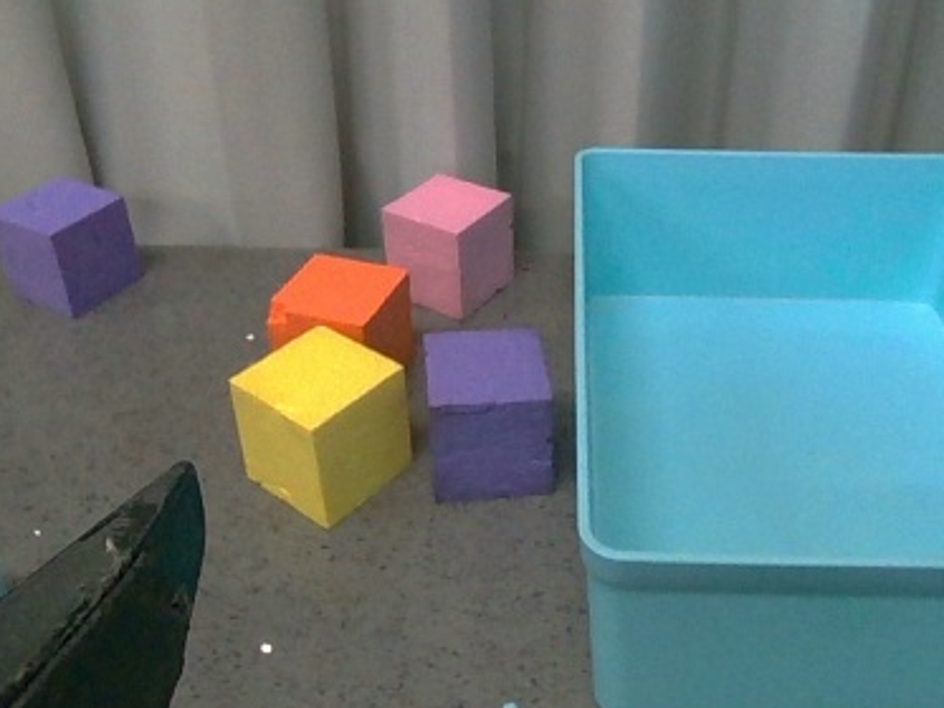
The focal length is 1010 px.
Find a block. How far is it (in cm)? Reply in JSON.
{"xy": [325, 431], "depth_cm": 44.9}
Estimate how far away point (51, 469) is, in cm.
51.3
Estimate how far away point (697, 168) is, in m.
0.611
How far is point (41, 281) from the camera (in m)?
0.633
